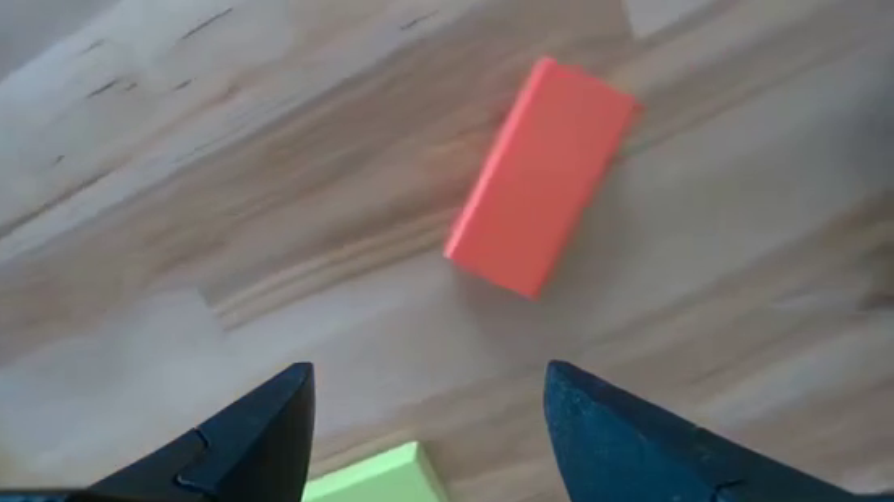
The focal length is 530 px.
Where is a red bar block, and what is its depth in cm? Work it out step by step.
Pixel: (572, 114)
Edges: (487, 279), (590, 79)
Size in the image = √((590 - 487)² + (279 - 79)²) = 225 px
True size ≈ 6.1 cm
Depth = focal length × true size / size in the image = 530 × 6.1 / 225 = 14.4 cm
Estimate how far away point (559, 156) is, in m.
0.145
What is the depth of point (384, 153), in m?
0.180
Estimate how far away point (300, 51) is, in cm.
17.5
